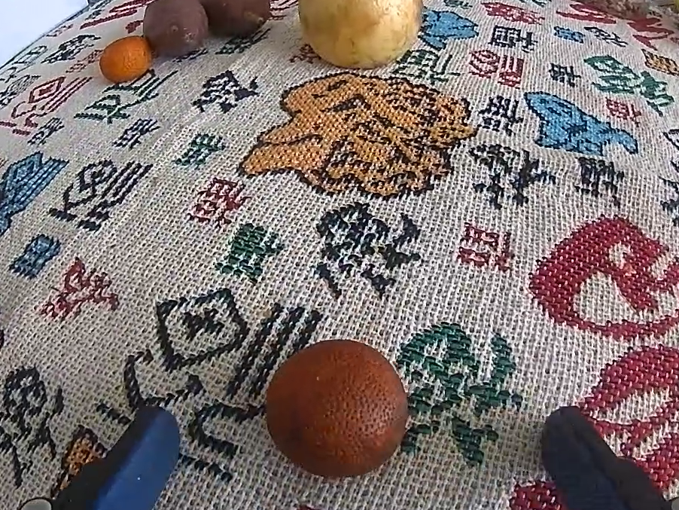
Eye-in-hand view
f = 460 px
1. Can I get the width of the brownish orange at (336,398), in mm? Leave out the unit.
31
